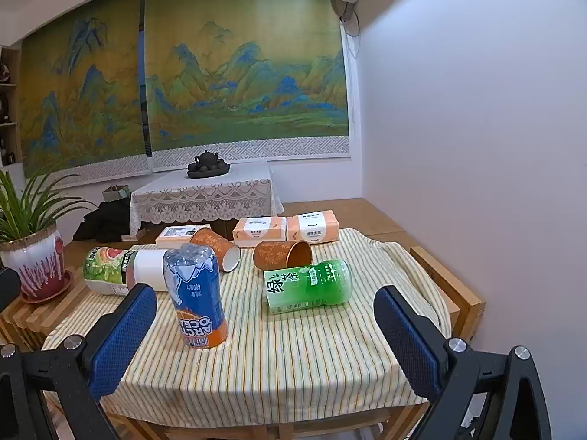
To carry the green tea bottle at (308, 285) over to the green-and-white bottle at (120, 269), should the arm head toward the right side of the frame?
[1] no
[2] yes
[1]
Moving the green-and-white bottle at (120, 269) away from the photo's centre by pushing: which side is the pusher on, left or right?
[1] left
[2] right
[2]
